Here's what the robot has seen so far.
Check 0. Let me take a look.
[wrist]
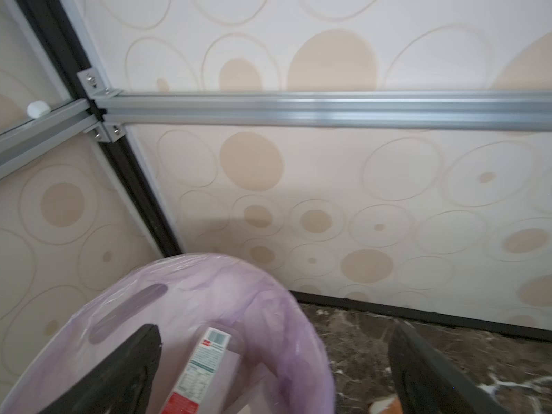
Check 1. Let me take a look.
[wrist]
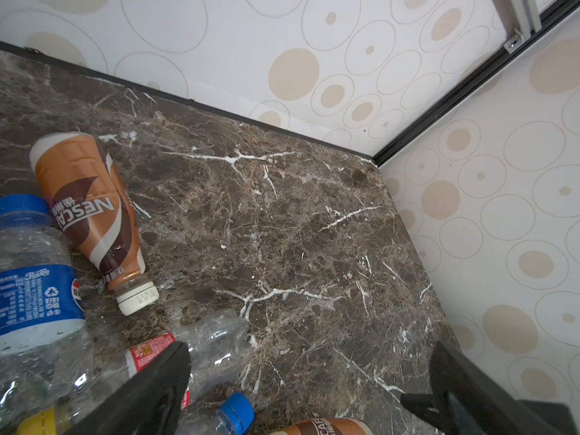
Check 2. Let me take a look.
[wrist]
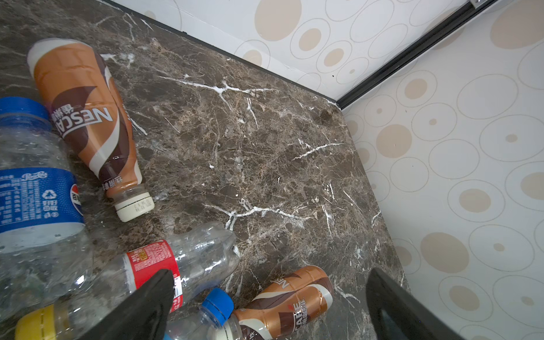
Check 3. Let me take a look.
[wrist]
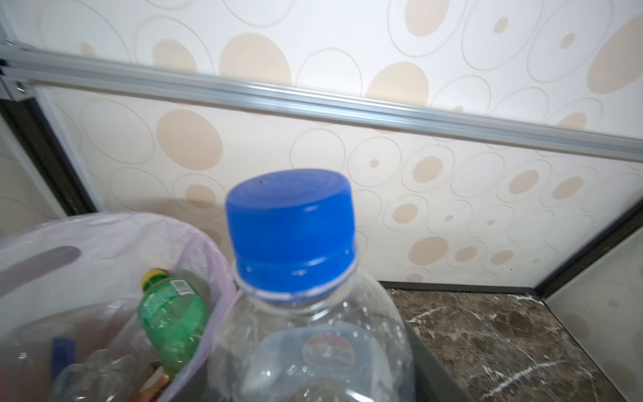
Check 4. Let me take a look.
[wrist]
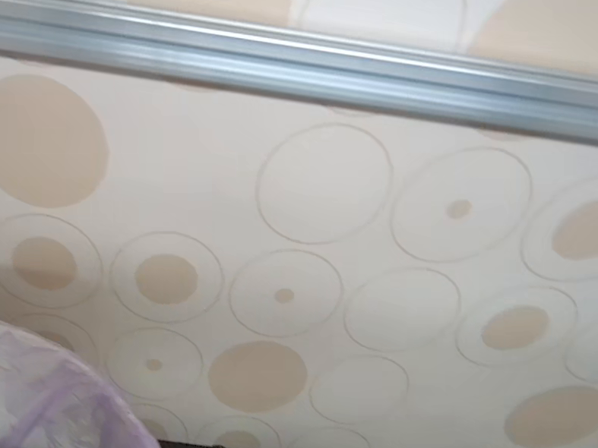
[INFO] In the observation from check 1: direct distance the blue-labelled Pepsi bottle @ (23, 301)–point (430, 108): 83.0 cm
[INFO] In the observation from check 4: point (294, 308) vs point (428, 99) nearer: point (428, 99)
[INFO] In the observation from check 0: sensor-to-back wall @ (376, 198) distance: 37.5 cm
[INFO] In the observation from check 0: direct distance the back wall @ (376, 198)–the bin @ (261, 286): 23.4 cm
